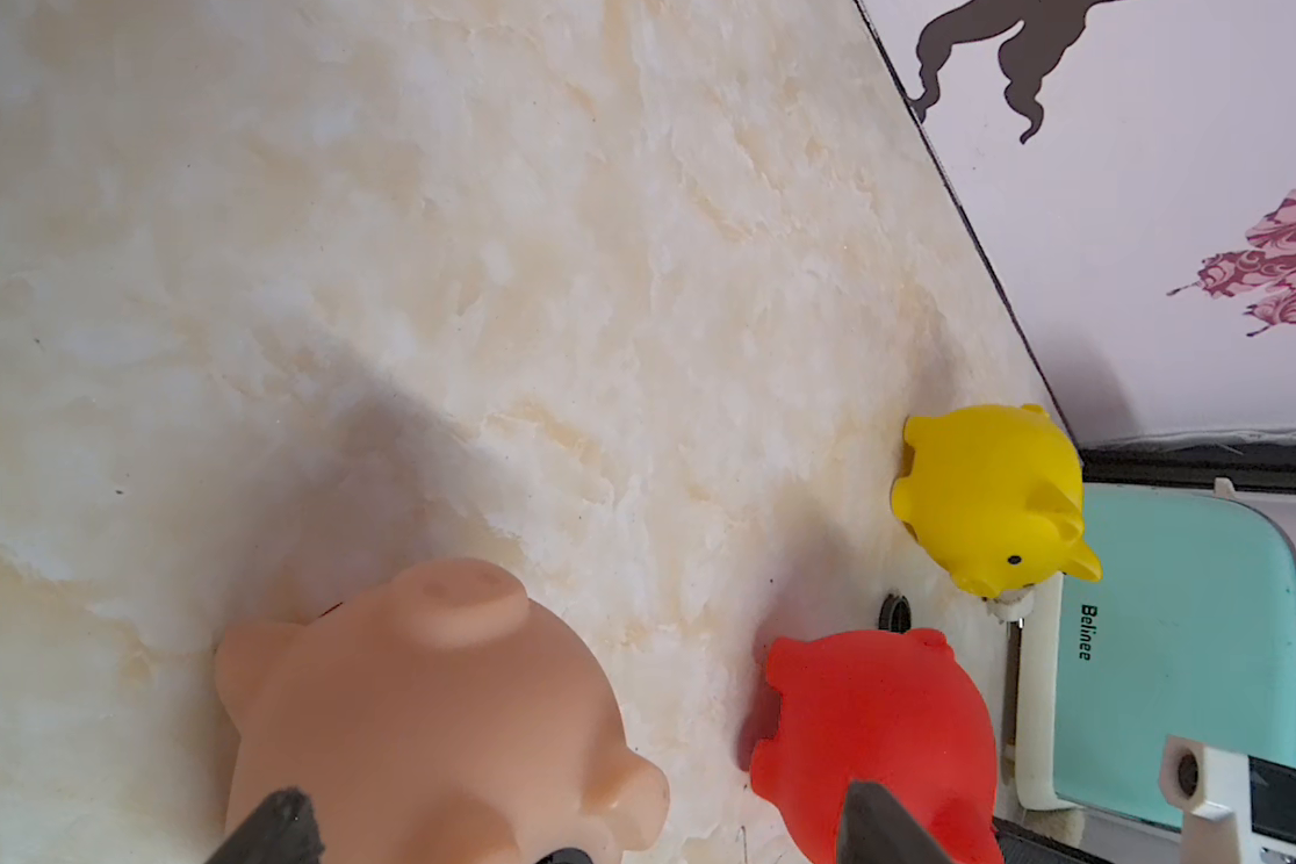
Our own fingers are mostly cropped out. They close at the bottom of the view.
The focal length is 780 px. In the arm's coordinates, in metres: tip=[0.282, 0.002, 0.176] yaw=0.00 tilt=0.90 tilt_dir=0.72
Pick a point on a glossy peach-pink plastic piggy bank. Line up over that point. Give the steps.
Glossy peach-pink plastic piggy bank: at (432, 708)
Where the gripper would land: (153, 628)
Offset right in the picture ≈ 0.033 m
Offset up in the picture ≈ -0.009 m
Picture right, in the arm's axes = (cos(yaw), sin(yaw)) = (cos(0.00), sin(0.00)) = (1.000, 0.000)
Picture up, in the arm's axes = (-sin(yaw), cos(yaw)) = (0.000, 1.000)
Move = offset right × picture right + offset up × picture up = 0.033 × (1.000, 0.000) + (-0.009) × (0.000, 1.000) = (0.033, -0.009) m
New position = tip + move = (0.282, 0.002) + (0.033, -0.009) = (0.315, -0.007) m
Distance to move = √(0.033² + (-0.009)²) = 0.034 m
Lined up before the move (within 0.02 m)? 0.034 ≥ 0.02, so no
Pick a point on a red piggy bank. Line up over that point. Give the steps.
Red piggy bank: at (880, 714)
Where the gripper would land: (153, 628)
Offset right in the picture ≈ 0.286 m
Offset up in the picture ≈ -0.067 m
Picture right, in the arm's axes = (cos(yaw), sin(yaw)) = (cos(0.00), sin(0.00)) = (1.000, 0.000)
Picture up, in the arm's axes = (-sin(yaw), cos(yaw)) = (0.000, 1.000)
Move = offset right × picture right + offset up × picture up = 0.286 × (1.000, 0.000) + (-0.067) × (0.000, 1.000) = (0.286, -0.067) m
New position = tip + move = (0.282, 0.002) + (0.286, -0.067) = (0.568, -0.065) m
Distance to move = √(0.286² + (-0.067)²) = 0.294 m
Lined up before the move (within 0.02 m)? 0.294 ≥ 0.02, so no
